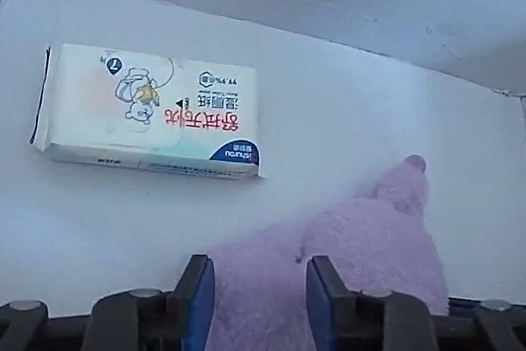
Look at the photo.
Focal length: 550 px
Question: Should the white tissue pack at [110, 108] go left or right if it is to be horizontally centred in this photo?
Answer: Right

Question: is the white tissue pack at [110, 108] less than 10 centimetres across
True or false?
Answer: True

